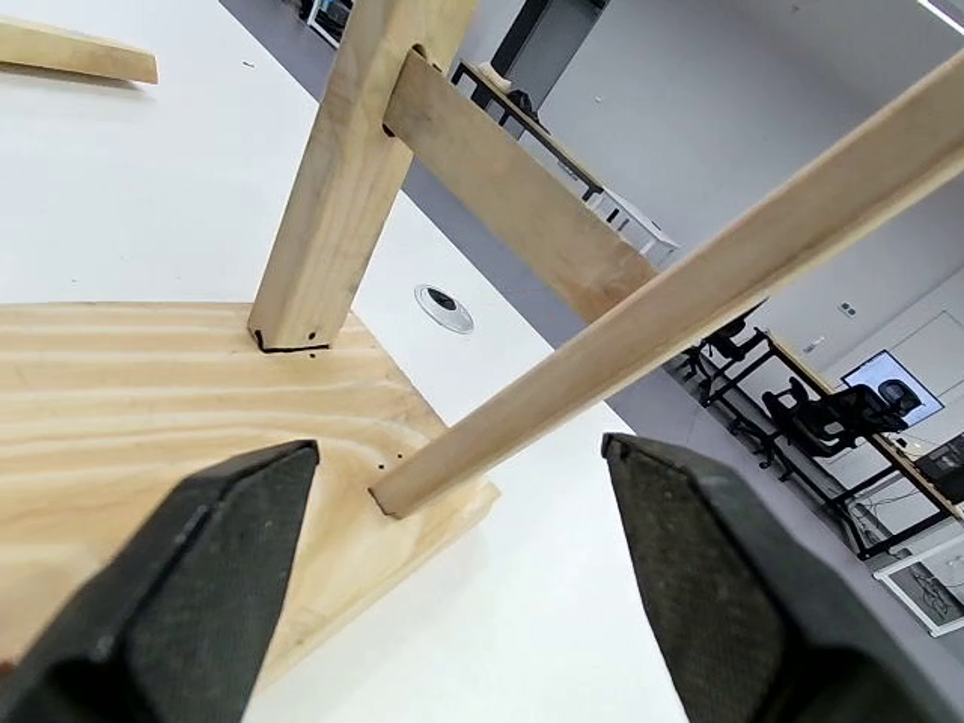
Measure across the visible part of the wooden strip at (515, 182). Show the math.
Physical span ≈ 2.4 cm
Edge pixels: (482, 218), (534, 162)
Span in pixels = √((534 - 482)² + (218 - 162)²) = 76 px
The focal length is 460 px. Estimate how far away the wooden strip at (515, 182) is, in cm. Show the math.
Depth = focal length × physical span / span in pixels = 460 × 2.4 / 76 = 14.5 cm
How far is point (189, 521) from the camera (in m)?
0.062
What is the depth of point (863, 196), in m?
0.088
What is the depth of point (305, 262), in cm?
18.2
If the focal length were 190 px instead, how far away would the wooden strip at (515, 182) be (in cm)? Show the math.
Depth = focal length × physical span / span in pixels = 190 × 2.4 / 76 = 6.0 cm
